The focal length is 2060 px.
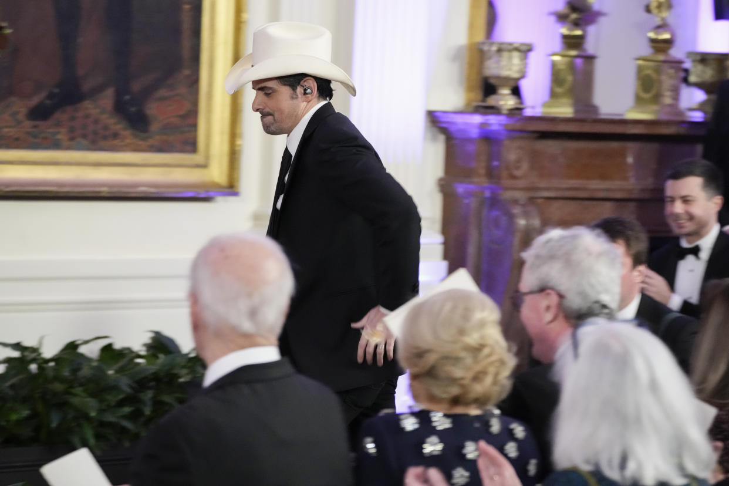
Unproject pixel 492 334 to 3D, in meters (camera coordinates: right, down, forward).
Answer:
(0.27, 0.19, 4.35)

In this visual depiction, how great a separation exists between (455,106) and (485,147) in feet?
1.92

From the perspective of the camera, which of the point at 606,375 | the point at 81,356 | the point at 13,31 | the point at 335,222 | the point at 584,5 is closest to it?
the point at 606,375

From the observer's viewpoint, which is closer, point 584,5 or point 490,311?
point 490,311

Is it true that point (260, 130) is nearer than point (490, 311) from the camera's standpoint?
No

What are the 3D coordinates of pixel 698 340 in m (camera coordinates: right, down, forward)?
(0.83, 0.24, 5.13)

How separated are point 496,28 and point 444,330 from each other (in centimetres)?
840

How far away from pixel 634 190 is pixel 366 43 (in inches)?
78.9

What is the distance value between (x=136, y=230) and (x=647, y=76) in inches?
137

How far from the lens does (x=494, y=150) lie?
11.2 meters

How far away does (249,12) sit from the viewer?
10.7m

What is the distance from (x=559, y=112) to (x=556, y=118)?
52 centimetres

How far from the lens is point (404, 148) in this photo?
11219mm

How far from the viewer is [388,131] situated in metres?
11.1

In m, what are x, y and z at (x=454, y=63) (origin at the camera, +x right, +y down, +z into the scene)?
(0.51, -1.02, 11.73)

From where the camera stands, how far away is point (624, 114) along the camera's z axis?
40.8 ft

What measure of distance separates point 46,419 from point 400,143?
13.3 ft

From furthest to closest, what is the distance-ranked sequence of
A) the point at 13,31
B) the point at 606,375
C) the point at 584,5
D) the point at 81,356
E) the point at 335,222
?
the point at 584,5 → the point at 13,31 → the point at 81,356 → the point at 335,222 → the point at 606,375

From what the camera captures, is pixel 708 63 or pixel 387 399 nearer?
pixel 387 399

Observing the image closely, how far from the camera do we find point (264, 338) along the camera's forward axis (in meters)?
3.99

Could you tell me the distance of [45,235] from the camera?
399 inches

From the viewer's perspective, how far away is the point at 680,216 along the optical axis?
943 cm

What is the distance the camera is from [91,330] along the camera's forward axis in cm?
1034
